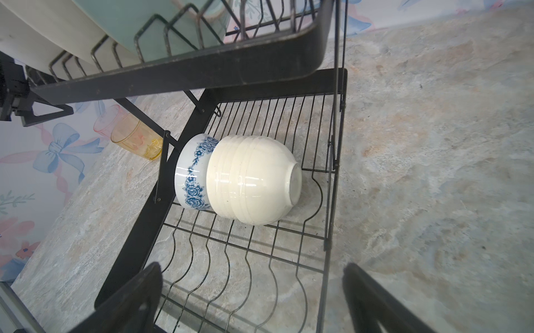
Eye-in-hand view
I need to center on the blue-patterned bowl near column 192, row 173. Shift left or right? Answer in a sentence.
In this image, the blue-patterned bowl near column 192, row 173 sits on the gripper's left.
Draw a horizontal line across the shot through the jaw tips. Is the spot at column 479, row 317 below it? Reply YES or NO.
YES.
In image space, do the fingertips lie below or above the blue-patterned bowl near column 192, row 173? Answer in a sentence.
In the 2D image, the fingertips are below the blue-patterned bowl near column 192, row 173.
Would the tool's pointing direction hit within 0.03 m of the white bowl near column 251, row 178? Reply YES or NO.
YES
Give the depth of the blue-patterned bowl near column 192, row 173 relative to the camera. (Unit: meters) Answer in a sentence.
The blue-patterned bowl near column 192, row 173 has a depth from the camera of 0.248 m.
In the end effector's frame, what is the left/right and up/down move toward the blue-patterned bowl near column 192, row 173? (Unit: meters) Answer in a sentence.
Aligning the claw with the blue-patterned bowl near column 192, row 173 in the tool frame takes 0.077 m left and 0.031 m down.
